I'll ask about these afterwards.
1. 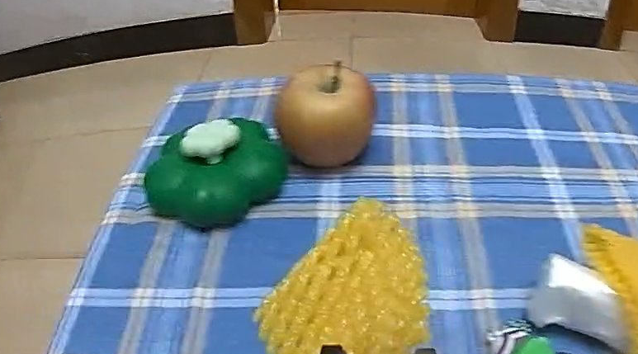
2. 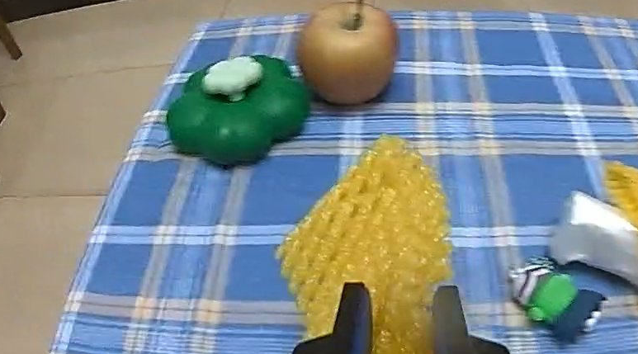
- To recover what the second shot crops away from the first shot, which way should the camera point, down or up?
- Up.
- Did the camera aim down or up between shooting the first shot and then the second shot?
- Down.
